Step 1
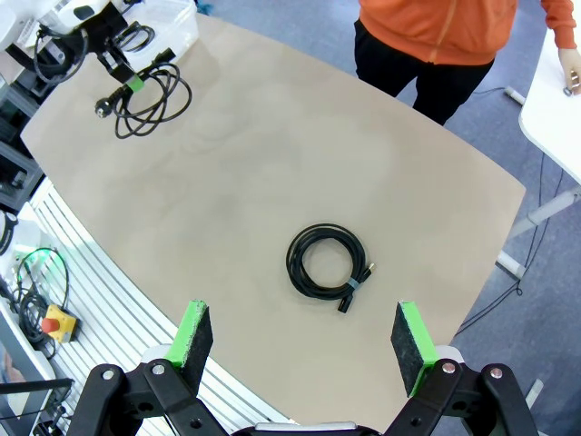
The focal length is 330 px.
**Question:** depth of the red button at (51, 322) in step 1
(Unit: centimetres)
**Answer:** About 62.4 cm.

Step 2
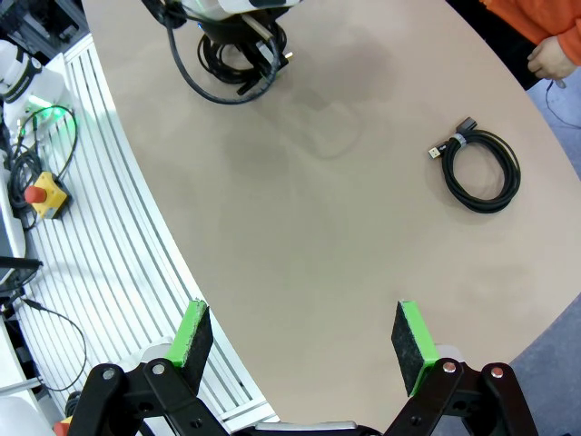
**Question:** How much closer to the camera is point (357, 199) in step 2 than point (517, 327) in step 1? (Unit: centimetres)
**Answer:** 82.0 cm.

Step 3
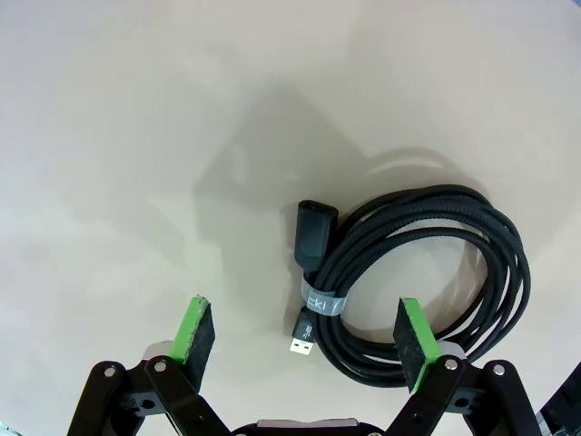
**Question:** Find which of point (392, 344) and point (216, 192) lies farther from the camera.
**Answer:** Point (392, 344).

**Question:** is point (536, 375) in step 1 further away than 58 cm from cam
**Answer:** Yes.

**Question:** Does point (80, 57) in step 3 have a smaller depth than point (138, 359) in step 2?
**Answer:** Yes.

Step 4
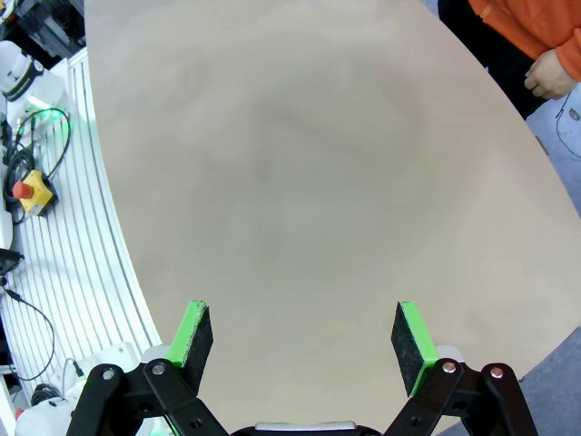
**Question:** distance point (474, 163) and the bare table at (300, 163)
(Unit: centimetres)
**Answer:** About 23.4 cm.

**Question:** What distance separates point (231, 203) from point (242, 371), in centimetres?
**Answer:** About 20.9 cm.

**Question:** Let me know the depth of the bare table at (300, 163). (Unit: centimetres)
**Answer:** About 41.5 cm.

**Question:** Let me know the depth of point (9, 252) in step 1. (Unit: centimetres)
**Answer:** About 67.5 cm.

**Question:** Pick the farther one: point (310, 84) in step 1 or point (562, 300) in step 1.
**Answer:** Point (562, 300) in step 1.

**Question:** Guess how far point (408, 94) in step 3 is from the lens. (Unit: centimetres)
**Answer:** About 13.3 cm.

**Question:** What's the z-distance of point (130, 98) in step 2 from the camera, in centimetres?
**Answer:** About 47.5 cm.

